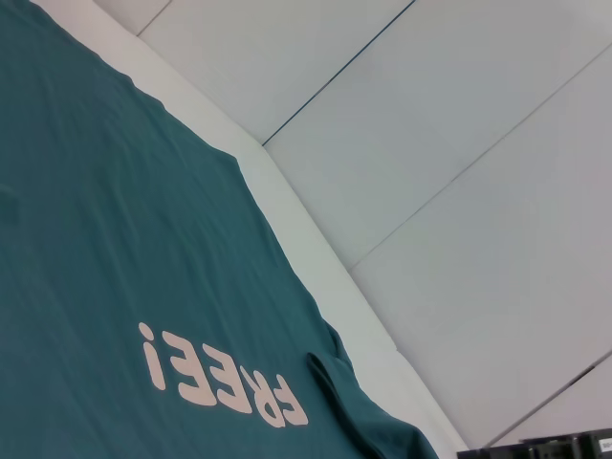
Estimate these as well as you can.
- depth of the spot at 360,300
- 0.981 m.
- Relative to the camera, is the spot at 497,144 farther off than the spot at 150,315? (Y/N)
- Y.
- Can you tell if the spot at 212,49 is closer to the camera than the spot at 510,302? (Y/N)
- N.
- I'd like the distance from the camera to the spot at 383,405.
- 0.664 m.
